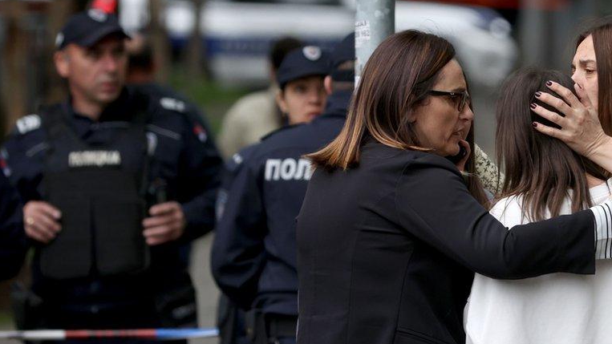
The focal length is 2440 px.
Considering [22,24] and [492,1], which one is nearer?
[22,24]

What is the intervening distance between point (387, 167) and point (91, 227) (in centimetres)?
449

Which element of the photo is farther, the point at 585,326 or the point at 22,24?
the point at 22,24

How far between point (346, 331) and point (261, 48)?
32251mm

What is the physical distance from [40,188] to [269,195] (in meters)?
1.68

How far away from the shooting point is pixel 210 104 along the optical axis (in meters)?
34.7

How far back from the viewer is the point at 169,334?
35.6 ft

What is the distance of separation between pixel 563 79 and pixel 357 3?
4.38ft

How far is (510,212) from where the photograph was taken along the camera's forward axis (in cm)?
652

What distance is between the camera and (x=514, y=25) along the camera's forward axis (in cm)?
4468

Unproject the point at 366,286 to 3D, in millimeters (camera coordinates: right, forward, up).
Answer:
(160, 6472, -304)

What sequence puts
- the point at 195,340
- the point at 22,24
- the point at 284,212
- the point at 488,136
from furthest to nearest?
the point at 488,136 > the point at 22,24 > the point at 195,340 > the point at 284,212

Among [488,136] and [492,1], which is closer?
[488,136]

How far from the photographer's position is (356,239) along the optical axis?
6.49 m

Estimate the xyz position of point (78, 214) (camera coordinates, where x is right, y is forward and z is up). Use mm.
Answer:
(-1005, 10774, -187)

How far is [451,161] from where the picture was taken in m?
7.05

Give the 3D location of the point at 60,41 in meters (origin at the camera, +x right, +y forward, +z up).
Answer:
(-1.17, 11.62, 0.62)

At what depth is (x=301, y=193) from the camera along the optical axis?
956cm

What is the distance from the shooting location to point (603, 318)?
20.7 ft

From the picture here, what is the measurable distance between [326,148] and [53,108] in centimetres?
468

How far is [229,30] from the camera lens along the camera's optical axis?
38.9 metres

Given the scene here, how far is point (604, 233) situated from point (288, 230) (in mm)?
3478

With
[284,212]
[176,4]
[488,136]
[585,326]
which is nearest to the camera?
[585,326]
